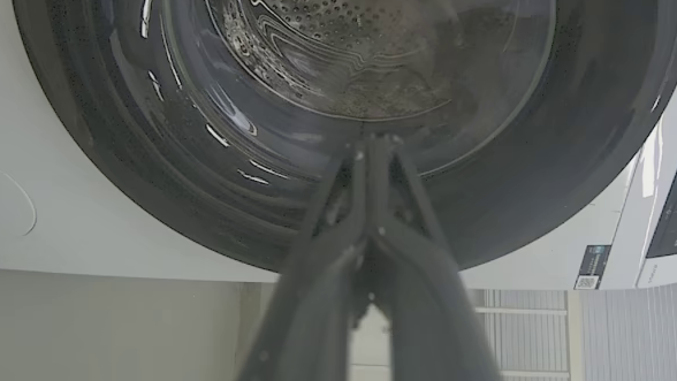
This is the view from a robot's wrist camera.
[request] How much is the distance from the spot at pixel <363, 93> to the door at <84, 9> in cm? Roughly is fine. Digits only.
[reply] 25
[request] camera to the spot at pixel <126, 333> distance pls
(Unit: cm) Roughly is fine. Digits only.
[reply] 114
[request] Find which of the door at <84, 9> and the spot at pixel <363, 93> lies farther from the camera.
[reply] spot at pixel <363, 93>
[request] farther from camera: the spot at pixel <500, 47> than the spot at pixel <293, 206>?
[reply] No
[request] I want to know how far the spot at pixel <62, 97> is from the spot at pixel <438, 93>. (Unit: cm) Roughly is fine. Digits only.
[reply] 32
